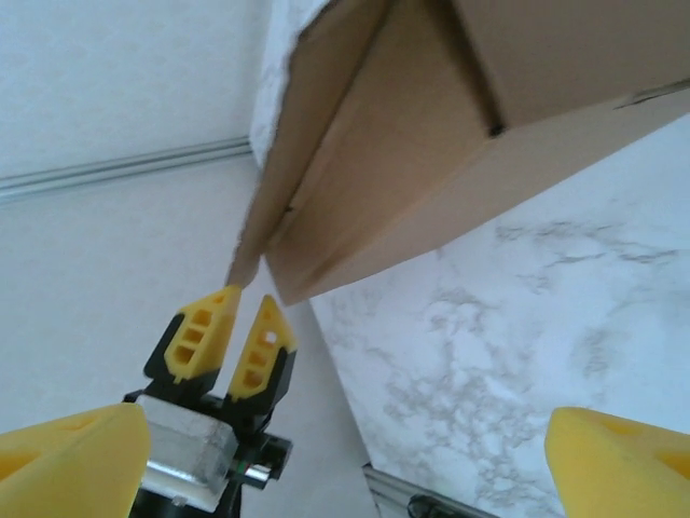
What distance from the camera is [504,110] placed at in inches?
4.28

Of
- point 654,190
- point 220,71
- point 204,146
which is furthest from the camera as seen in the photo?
point 204,146

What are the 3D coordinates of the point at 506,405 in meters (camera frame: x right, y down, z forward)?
(0.146, 0.129, 0.381)

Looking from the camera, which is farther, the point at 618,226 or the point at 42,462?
the point at 618,226

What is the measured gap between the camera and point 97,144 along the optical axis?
0.778 meters

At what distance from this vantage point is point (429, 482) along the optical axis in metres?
0.577

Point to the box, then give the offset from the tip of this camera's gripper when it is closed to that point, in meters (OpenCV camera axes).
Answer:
(431, 141), offset (0.026, -0.073, 0.035)

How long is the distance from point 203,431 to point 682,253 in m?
0.246

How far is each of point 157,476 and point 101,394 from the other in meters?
0.692

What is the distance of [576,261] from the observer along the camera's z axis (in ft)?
0.899

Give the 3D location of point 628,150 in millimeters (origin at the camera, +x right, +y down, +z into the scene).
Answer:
(152, -60, 226)

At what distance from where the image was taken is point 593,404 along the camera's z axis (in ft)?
0.965

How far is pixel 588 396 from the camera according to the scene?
29.6 cm

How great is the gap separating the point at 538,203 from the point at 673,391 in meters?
0.136

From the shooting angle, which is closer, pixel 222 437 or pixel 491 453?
pixel 222 437

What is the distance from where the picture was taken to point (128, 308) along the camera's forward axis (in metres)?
0.792

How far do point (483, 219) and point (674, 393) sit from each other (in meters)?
0.153

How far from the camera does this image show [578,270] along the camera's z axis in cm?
27.4
